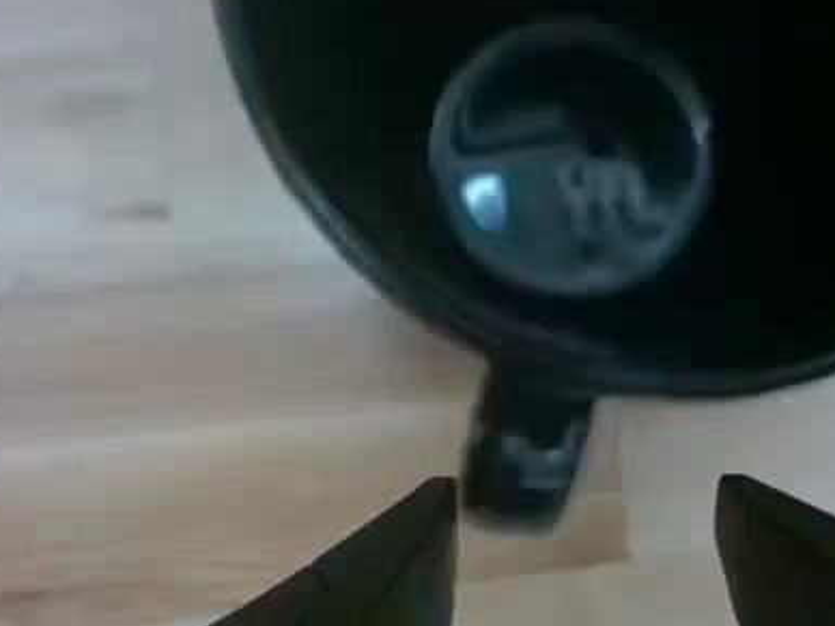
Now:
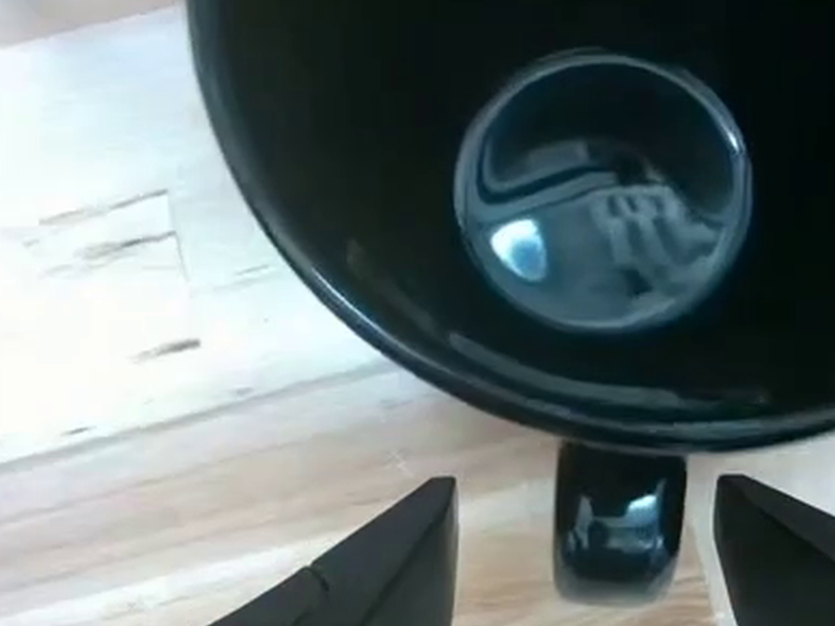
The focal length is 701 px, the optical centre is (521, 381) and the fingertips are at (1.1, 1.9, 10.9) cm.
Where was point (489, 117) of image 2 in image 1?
[471, 70]
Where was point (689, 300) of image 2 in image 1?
[635, 274]
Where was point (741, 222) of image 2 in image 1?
[694, 212]
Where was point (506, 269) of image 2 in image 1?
[469, 218]
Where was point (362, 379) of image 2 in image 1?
[311, 278]
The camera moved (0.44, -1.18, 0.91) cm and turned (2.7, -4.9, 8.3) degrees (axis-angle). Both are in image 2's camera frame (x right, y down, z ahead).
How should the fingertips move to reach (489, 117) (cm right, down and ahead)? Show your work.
Same point in image 1: (471, 70)
Lens distortion: small
Without the rotation = (471, 70) rotated by (-2.7, 4.9, -8.3) degrees = (490, 116)
Shift in x = 490 - 489 = 1 px, too small to triangulate
Depth by eye: about 15.1 cm
Right of the camera = (x - centre x) * depth / focal length = (489 - 521) * 15.1 / 701 = -0.7 cm
Down from the camera = (y - centre y) * depth / focal length = (117 - 381) * 15.1 / 701 = -5.7 cm
Offset = (right, down, depth) - fingertips = (-0.7, -5.7, 15.1) - (1.1, 1.9, 10.9) = (-1.8, -7.6, 4.2) cm
Would closing now pinch that exact spot? no
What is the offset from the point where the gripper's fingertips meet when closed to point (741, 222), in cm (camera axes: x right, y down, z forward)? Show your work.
Same point in image 1: (694, 212)
Lens distortion: small
Without the rotation = (694, 212) rotated by (-2.7, 4.9, -8.3) degrees = (732, 215)
Shift in x = 732 - 741 = -9 px, too small to triangulate
Depth by eye: about 14.9 cm
Right of the camera = (x - centre x) * depth / focal length = (741 - 521) * 14.9 / 701 = 4.7 cm
Down from the camera = (y - centre y) * depth / focal length = (222 - 381) * 14.9 / 701 = -3.4 cm
Offset = (right, down, depth) - fingertips = (4.7, -3.4, 14.9) - (1.1, 1.9, 10.9) = (3.6, -5.3, 4.0) cm
Would closing now pinch that exact spot? no
